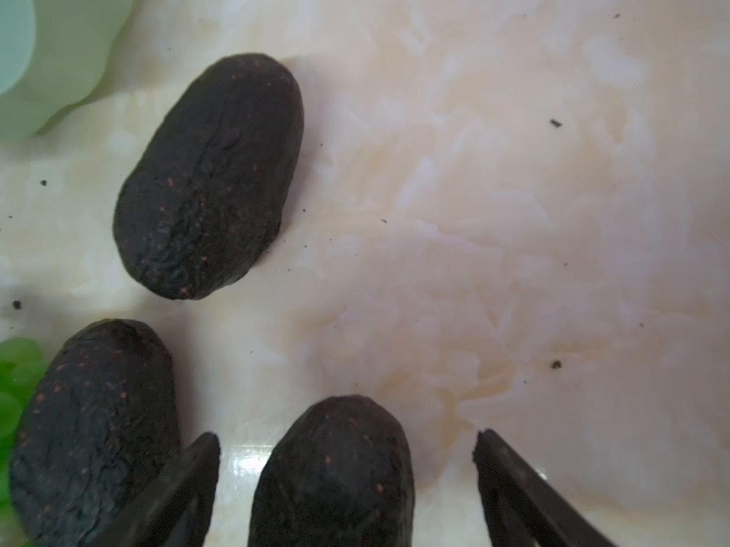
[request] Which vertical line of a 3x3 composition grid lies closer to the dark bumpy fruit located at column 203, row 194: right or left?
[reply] left
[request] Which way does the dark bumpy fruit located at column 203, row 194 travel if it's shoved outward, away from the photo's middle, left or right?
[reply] left
